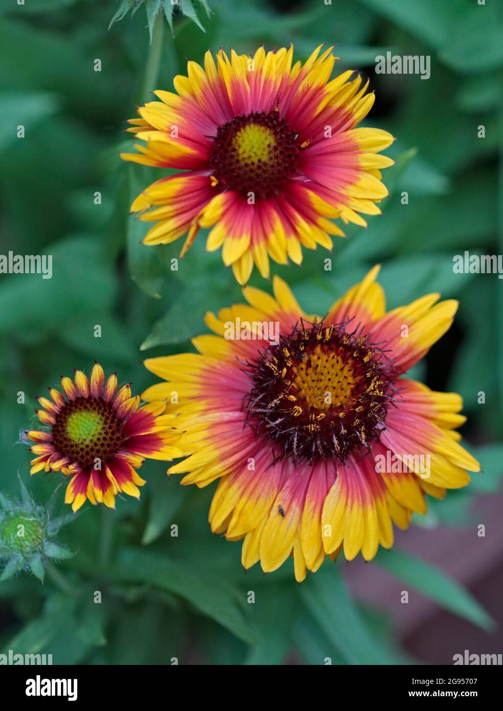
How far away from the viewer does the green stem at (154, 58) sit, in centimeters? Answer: about 26.0 cm
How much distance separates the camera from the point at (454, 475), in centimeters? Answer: about 25.6 cm
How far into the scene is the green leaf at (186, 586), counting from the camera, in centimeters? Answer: about 27.5 cm
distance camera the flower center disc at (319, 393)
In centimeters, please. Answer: about 25.6 cm
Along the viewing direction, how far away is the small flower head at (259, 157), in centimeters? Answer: about 24.4 cm
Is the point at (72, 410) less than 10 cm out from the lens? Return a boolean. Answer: false
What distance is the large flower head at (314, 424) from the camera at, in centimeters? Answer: about 25.4 cm
